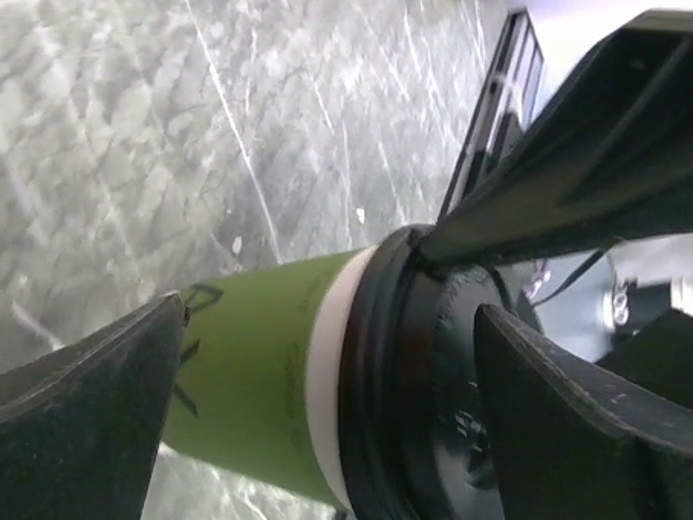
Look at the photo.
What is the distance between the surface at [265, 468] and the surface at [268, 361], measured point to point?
3.2 centimetres

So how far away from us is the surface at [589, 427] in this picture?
8.0 centimetres

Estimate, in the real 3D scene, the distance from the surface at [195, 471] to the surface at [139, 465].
11.9 centimetres

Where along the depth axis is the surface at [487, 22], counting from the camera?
59.2 centimetres

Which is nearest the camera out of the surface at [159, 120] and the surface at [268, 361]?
The surface at [268, 361]

